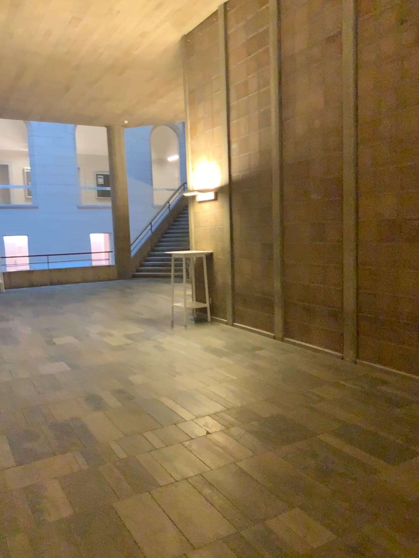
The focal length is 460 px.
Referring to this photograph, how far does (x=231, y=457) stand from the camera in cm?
310

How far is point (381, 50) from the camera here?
4531 millimetres

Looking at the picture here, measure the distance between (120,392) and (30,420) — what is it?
850 mm

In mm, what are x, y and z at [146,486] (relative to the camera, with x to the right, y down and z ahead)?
(-373, 1276, 2777)

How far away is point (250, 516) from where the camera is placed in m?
2.46

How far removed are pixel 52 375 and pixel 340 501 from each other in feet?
10.9

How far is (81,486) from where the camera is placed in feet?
9.16

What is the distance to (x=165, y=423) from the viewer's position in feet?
12.1

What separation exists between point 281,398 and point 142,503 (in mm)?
1826

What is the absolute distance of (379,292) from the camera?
4.74 m

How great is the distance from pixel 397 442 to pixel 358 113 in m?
3.31

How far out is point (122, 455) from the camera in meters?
3.16

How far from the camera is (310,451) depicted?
3148 millimetres

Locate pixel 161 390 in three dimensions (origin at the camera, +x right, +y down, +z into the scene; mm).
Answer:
(-446, 1112, 4398)

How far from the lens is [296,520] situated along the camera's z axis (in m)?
2.41

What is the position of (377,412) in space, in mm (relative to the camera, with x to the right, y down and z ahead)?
(1372, 1130, 3771)
